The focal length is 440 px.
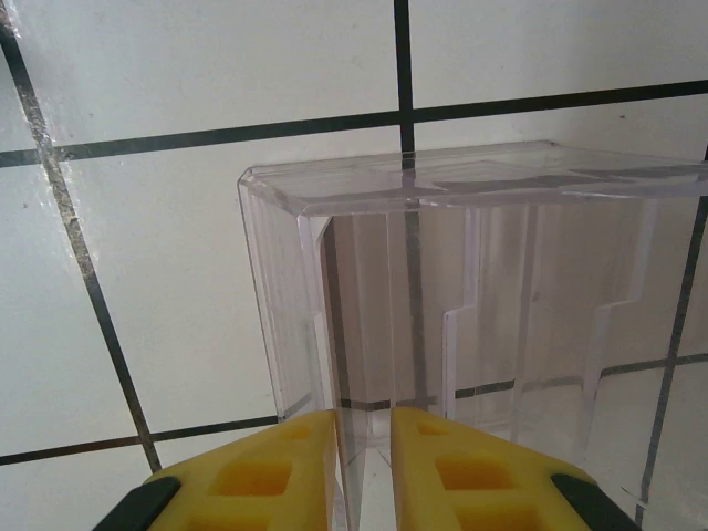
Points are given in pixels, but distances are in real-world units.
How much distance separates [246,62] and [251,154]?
0.024 meters

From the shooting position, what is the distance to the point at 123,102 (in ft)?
0.380

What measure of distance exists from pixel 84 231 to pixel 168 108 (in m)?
0.044

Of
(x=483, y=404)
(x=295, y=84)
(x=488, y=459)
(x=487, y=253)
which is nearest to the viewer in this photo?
(x=488, y=459)

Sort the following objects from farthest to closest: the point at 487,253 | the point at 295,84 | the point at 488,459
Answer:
1. the point at 487,253
2. the point at 295,84
3. the point at 488,459

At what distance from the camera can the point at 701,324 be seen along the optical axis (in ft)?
0.540

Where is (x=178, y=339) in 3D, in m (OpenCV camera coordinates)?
(-0.057, 0.023, 0.143)

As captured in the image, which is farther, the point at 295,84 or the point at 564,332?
the point at 564,332

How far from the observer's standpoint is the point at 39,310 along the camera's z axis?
0.134 metres

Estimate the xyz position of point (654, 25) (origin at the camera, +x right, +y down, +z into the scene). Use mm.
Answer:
(86, -70, 124)

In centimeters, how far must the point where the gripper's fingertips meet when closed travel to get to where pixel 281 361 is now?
4.7

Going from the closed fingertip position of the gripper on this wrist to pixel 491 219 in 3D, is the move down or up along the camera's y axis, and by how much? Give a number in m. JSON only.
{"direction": "up", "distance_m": 0.050}

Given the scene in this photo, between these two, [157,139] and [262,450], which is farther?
[157,139]

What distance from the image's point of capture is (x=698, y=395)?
17.8 cm

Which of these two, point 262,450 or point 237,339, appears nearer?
point 262,450

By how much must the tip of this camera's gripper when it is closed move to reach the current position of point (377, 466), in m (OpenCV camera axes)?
(0.008, 0.044, 0.080)

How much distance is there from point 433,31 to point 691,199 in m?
0.103

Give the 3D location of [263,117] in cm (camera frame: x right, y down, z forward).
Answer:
(-2.5, -4.2, 12.1)

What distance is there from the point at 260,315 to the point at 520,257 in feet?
0.288

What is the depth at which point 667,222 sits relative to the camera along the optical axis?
0.147m

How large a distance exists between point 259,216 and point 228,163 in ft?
0.066

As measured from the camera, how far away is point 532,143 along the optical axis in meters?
0.132

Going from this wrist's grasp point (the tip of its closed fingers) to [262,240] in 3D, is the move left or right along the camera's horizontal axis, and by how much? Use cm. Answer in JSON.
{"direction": "left", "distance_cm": 2.7}

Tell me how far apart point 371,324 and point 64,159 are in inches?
4.03

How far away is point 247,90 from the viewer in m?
0.118

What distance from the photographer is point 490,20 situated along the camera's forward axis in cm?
11.9

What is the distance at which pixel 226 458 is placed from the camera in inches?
2.71
